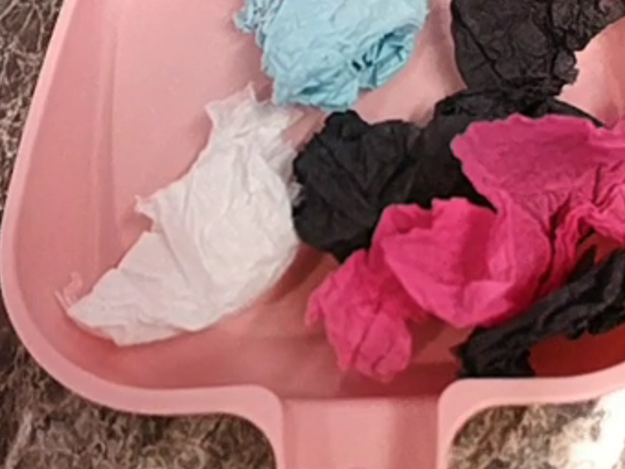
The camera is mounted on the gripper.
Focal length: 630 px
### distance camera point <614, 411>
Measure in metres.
0.127m

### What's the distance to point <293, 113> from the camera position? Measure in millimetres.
129mm

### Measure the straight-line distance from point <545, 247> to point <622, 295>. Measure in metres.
0.014m

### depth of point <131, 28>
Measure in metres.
0.155m

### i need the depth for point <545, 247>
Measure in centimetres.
9.3cm

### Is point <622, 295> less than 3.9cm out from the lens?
No

